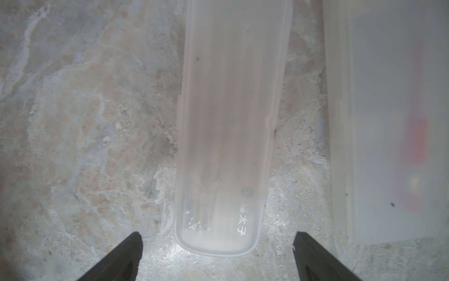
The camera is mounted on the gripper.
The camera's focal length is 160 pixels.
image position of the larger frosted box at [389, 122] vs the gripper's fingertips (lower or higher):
higher
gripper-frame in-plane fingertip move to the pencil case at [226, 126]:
right 0.2 inches / up 1.6 inches
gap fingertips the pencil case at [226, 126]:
3.2 inches
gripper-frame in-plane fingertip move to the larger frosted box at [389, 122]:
right 5.2 inches / up 1.9 inches
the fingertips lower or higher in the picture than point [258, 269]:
higher
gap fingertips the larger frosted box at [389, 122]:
6.0 inches
